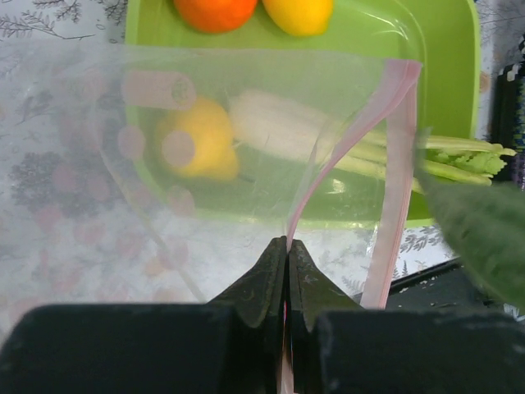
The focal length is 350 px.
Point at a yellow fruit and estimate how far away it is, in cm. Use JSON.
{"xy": [301, 16], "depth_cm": 34.3}
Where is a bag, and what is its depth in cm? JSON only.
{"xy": [141, 158], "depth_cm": 34.1}
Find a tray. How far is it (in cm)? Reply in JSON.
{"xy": [404, 29], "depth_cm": 44.1}
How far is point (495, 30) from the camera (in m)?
0.510
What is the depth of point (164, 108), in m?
0.338
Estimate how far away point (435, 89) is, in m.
0.438
